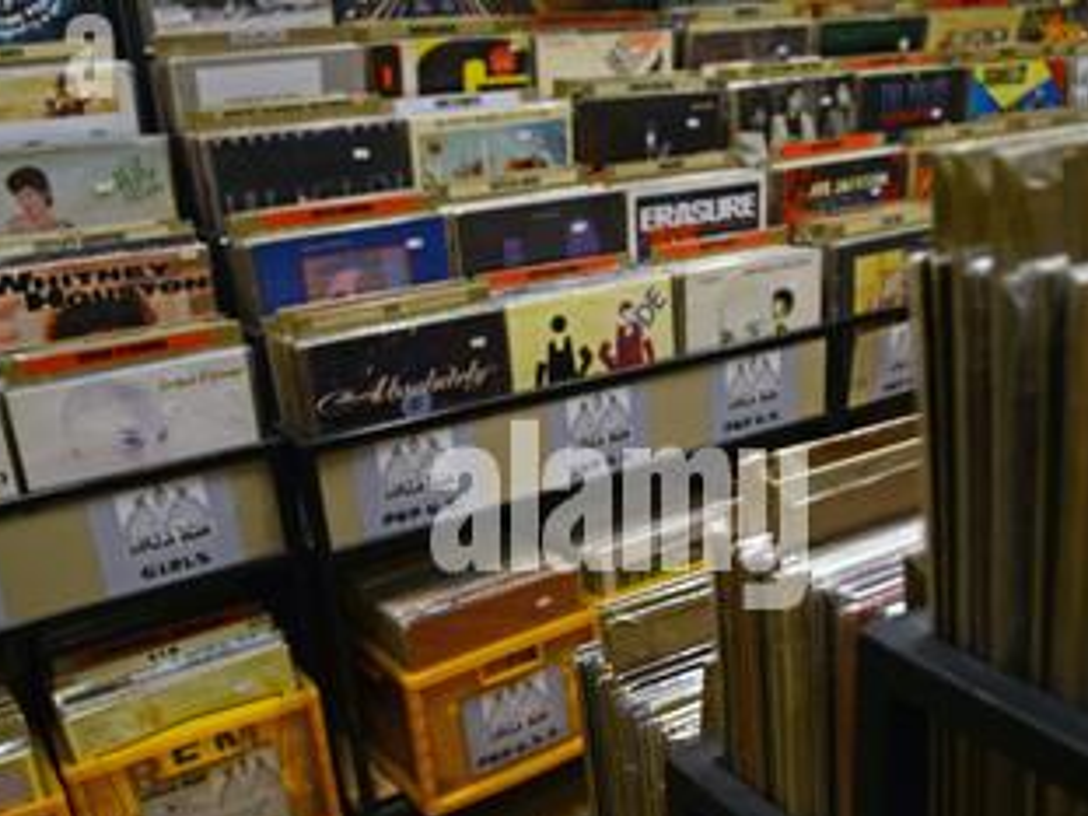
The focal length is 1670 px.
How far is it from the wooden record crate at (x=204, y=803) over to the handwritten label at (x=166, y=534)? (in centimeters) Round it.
About 38 cm.
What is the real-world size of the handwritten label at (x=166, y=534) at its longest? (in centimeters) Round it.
That's around 18 cm.
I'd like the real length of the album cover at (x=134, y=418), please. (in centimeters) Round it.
It measures roughly 29 cm.
